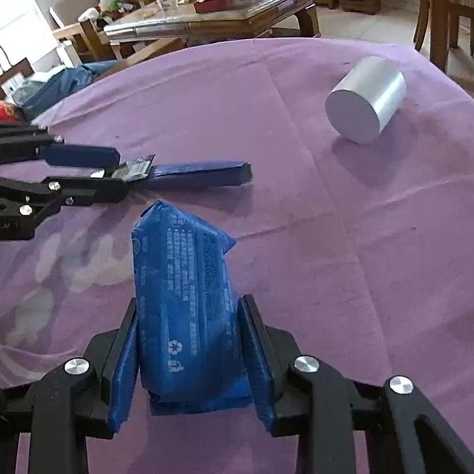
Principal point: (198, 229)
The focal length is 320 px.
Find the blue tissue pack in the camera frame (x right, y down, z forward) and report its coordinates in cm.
(-0.2, 2.2, 10.2)
